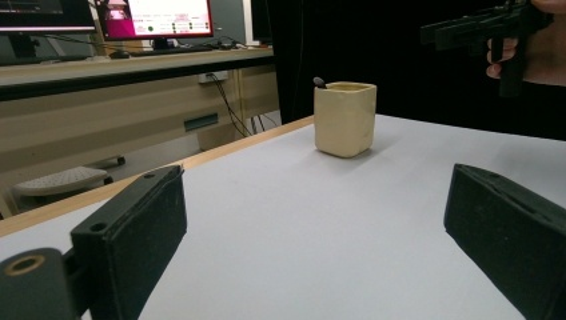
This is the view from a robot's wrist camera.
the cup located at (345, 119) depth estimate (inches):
17.4
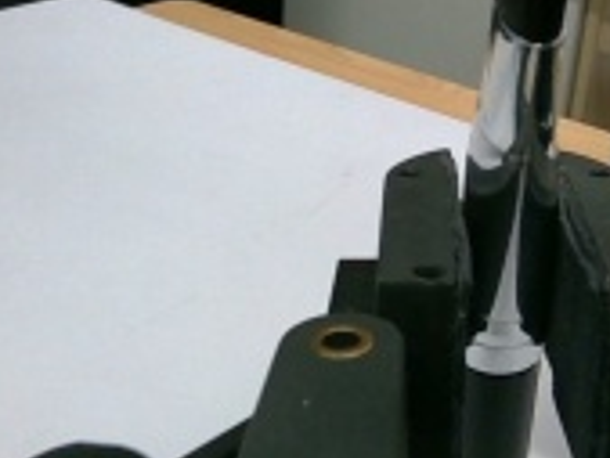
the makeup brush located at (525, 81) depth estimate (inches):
3.0
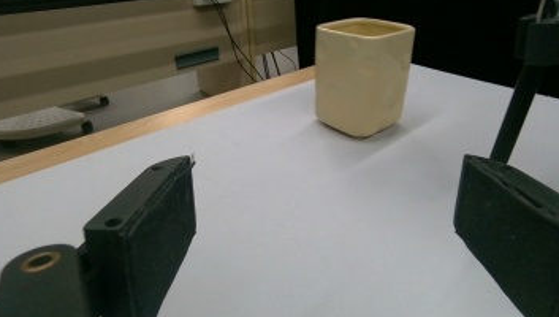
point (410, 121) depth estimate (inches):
16.0
